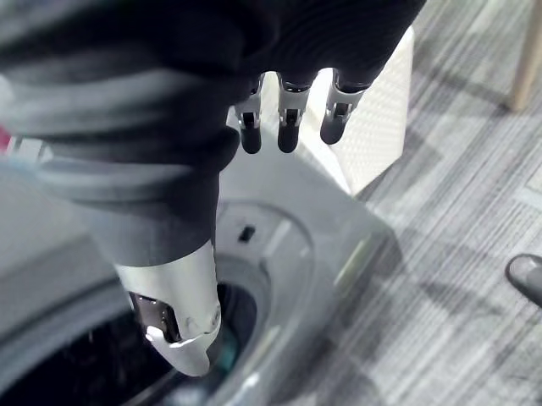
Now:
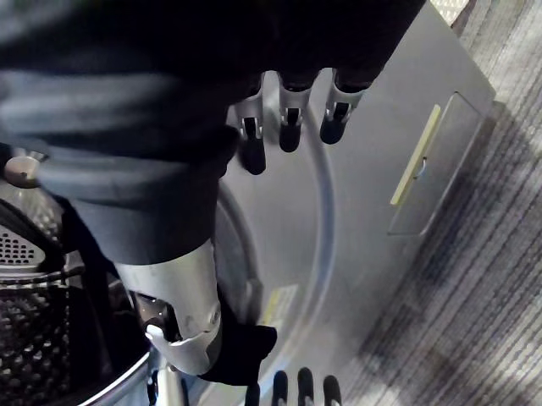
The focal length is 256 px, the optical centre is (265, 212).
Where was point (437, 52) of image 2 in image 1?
[369, 222]
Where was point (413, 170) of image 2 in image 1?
[348, 267]
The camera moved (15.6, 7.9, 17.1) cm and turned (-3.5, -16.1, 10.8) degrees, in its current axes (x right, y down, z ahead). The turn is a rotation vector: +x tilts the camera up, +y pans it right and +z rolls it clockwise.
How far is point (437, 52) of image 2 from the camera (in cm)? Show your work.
Same point in image 1: (369, 222)
Lens distortion: small
Without the rotation = (369, 222) rotated by (3.5, 16.1, -10.8) degrees = (465, 176)
Disparity in y = 176 - 52 = 124 px
Pixels from centre = 176 - 212 = -36 px
Depth = (focal length * move down - pixels from centre * move ahead) / disparity = (256 * 7.9 - (-36) * 17.1) / 124 = (2022.4 - (-615.6)) / 124 = 2638 / 124 = 21.3 cm
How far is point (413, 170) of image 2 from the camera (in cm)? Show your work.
Same point in image 1: (348, 267)
Lens distortion: small
Without the rotation = (348, 267) rotated by (3.5, 16.1, -10.8) degrees = (446, 232)
Disparity in y = 232 - 170 = 62 px
Pixels from centre = 232 - 212 = 20 px
Depth = (focal length * move down - pixels from centre * move ahead) / disparity = (256 * 7.9 - 20 * 17.1) / 62 = (2022.4 - 342) / 62 = 1680.4 / 62 = 27.1 cm
